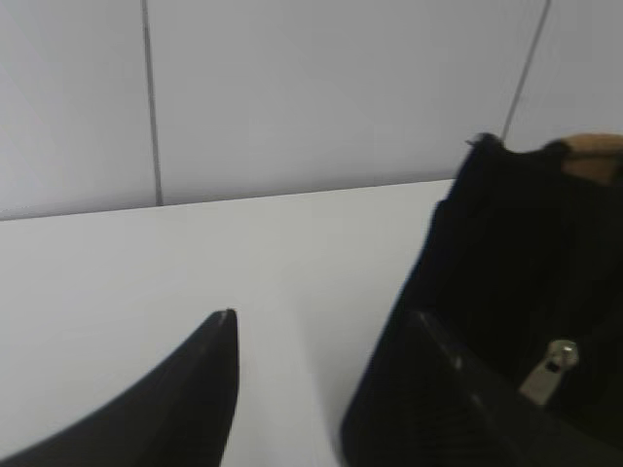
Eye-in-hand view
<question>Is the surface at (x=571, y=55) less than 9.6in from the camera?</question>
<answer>Nope.</answer>
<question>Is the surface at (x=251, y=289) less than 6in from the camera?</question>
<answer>Nope.</answer>
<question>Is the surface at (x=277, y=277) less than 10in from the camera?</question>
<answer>Nope.</answer>
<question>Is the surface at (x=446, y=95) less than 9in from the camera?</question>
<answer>Nope.</answer>
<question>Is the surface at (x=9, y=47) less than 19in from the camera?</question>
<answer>Yep.</answer>
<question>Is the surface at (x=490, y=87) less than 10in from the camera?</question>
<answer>Nope.</answer>
